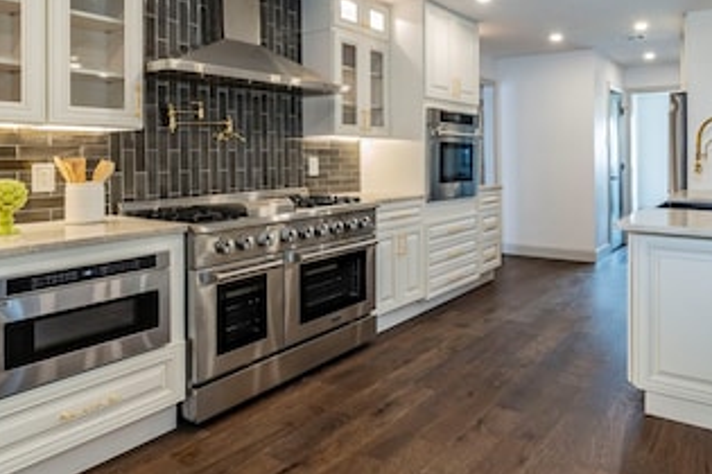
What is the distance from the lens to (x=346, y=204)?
11.4 ft

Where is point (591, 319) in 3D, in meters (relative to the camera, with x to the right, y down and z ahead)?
(1.83, 0.63, 3.82)

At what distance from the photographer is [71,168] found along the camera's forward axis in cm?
279

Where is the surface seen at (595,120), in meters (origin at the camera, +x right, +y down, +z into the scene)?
(2.83, -1.36, 5.55)

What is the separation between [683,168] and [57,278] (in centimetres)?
477

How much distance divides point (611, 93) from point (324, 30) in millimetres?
4222

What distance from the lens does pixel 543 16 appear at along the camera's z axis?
4.20 m

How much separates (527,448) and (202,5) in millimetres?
3086

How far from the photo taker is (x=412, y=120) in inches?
164

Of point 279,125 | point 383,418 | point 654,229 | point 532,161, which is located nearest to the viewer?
point 654,229

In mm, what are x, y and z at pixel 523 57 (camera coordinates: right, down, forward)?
(2096, -2235, 5968)

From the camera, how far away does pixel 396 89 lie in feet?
13.8

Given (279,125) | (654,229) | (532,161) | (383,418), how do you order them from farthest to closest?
(532,161) > (279,125) > (383,418) > (654,229)

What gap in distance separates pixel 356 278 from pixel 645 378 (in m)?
1.86

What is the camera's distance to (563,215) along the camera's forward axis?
5.89 metres

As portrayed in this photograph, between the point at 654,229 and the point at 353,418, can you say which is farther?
the point at 353,418

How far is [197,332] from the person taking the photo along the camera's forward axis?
2806 millimetres

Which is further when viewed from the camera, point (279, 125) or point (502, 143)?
point (502, 143)

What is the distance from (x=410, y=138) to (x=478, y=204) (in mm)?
1028

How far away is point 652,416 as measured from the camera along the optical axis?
7.88ft

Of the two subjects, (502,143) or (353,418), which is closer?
(353,418)

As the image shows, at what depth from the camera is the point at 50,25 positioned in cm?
260

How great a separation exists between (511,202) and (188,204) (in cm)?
416
